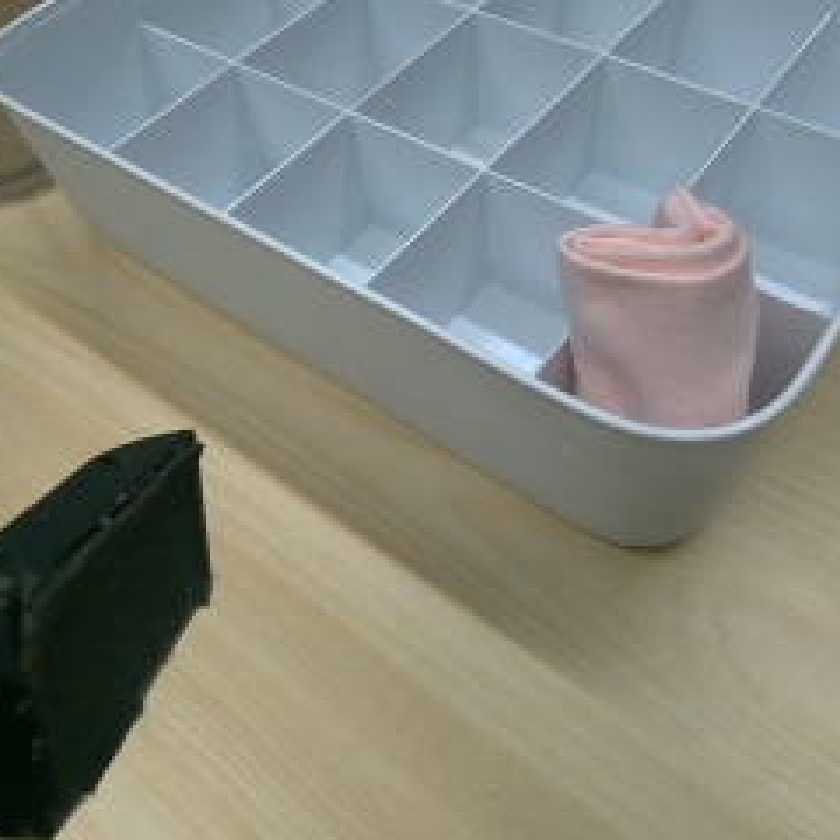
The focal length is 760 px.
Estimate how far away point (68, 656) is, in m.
0.064
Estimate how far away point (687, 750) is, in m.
0.208
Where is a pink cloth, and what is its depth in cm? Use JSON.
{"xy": [659, 281], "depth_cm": 18.9}
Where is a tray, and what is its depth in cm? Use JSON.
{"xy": [337, 155], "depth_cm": 28.5}
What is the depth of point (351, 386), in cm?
27.0
